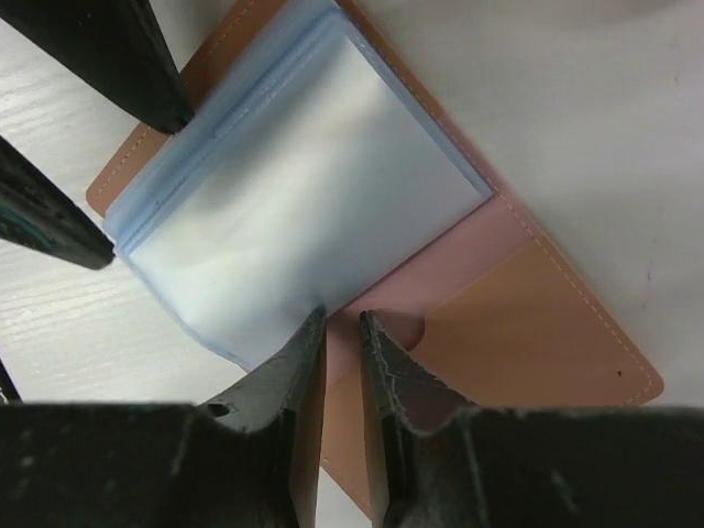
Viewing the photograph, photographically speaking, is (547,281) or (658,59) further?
(547,281)

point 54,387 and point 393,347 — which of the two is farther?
point 54,387

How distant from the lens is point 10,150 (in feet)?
0.27

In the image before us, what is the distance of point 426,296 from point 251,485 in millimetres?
98

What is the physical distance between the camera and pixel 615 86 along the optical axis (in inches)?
4.72

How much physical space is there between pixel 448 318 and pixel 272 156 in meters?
0.07

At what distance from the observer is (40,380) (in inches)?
7.46

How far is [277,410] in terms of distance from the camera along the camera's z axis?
73mm

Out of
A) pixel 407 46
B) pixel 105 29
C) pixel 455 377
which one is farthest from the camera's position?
pixel 455 377

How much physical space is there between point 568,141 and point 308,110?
0.07 meters

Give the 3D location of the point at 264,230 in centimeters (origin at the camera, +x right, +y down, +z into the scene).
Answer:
(-2.4, -0.9, 13.3)

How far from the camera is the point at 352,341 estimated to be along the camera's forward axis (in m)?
0.15

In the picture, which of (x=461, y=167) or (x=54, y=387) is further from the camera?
(x=54, y=387)

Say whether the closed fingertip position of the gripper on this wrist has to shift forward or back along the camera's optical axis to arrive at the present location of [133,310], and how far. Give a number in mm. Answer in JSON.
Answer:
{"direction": "forward", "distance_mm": 20}

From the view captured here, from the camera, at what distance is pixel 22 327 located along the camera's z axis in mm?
183

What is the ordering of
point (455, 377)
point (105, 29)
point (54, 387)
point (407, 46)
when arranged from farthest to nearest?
point (54, 387)
point (455, 377)
point (407, 46)
point (105, 29)

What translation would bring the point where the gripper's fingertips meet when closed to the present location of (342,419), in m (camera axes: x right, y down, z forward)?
(0.000, 0.035, 0.010)

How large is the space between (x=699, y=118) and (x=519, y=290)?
2.42 inches

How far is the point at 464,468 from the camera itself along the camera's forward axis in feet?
0.11

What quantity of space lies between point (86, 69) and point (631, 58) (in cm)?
13.5

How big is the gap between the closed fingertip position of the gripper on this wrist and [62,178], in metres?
0.11

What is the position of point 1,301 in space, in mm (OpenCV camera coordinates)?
(-136, 15, 181)

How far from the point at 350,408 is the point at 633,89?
12.2 centimetres

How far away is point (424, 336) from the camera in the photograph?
14.6 cm

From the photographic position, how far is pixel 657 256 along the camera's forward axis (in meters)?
0.13

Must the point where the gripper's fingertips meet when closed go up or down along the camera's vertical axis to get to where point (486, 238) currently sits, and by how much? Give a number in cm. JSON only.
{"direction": "up", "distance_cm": 2.5}

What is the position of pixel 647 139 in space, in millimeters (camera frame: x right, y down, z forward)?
(76, -32, 122)
